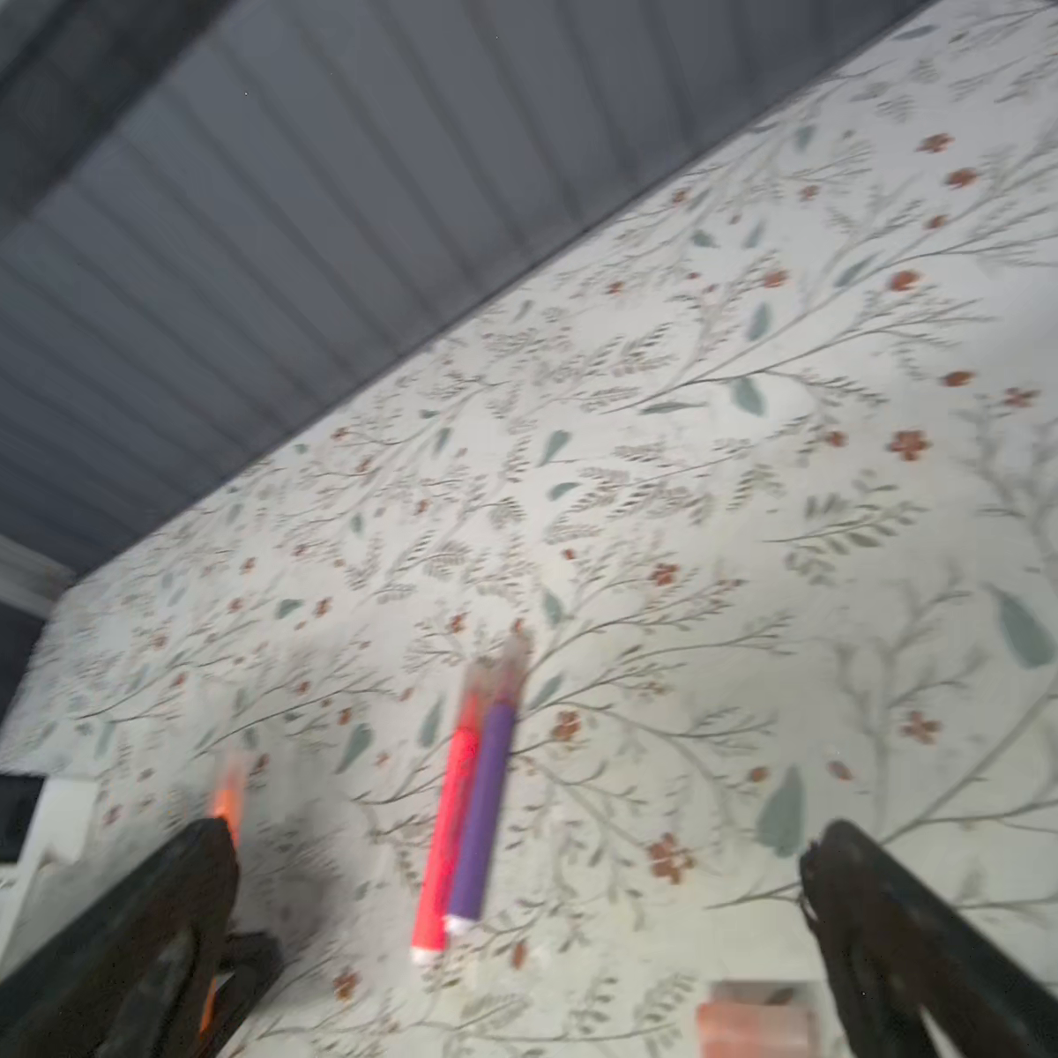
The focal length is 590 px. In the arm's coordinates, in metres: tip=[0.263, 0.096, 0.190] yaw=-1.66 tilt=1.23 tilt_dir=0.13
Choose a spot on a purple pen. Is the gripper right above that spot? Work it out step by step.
Purple pen: at (514, 663)
Where the gripper would land: (776, 956)
Error right in the picture ≈ -0.105 m
Error up in the picture ≈ 0.133 m
Picture right, in the arm's axes = (cos(yaw), sin(yaw)) = (cos(-1.66), sin(-1.66)) = (-0.089, -0.996)
Picture up, in the arm's axes = (-sin(yaw), cos(yaw)) = (0.996, -0.089)
Move = error right × picture right + error up × picture up = -0.105 × (-0.089, -0.996) + 0.133 × (0.996, -0.089) = (0.142, 0.093) m
Target = tip + move = (0.263, 0.096) + (0.142, 0.093) = (0.405, 0.189) m
Length of the move = √(0.142² + 0.093²) = 0.170 m
Lined up (within 0.02 m)? 0.170 ≥ 0.02, so no
